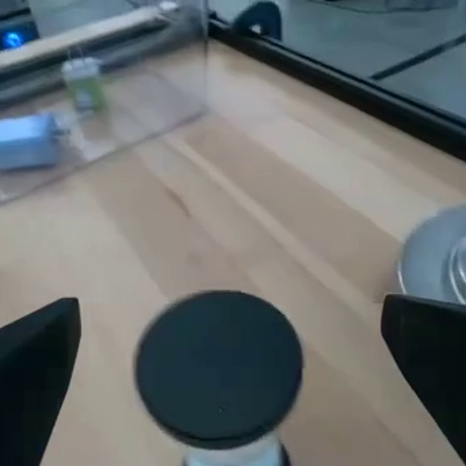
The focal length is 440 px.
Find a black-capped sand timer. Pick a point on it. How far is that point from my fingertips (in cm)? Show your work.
Where the fingertips would meet: at (238, 317), depth ≈ 10.9 cm
Black-capped sand timer: at (220, 365), depth ≈ 11.8 cm
Forward = object depth − fingertip depth = 11.8 − 10.9 = 0.9 cm
Right of the fingertips ≈ -0.4 cm
Down from the fingertips ≈ 1.5 cm
Straight-line distance = √(forward² + right² + down²) = √(0.9² + (-0.4)² + 1.5²) = 1.8 cm
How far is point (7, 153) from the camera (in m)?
0.360
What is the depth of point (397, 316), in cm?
10.2
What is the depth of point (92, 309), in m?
0.266
